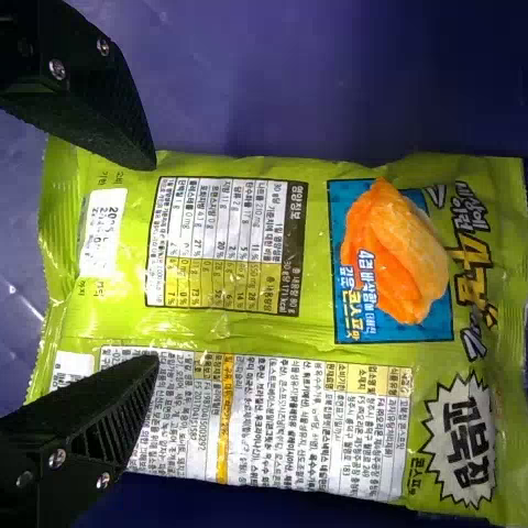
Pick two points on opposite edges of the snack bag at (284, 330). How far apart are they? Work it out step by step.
Physical size ≈ 22.1 cm
Endpoints: (45, 319), (526, 343)
Apparent size = √((526 - 45)² + (343 - 319)²) = 482 px
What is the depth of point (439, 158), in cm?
20.0
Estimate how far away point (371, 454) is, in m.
0.171
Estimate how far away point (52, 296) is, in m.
0.204
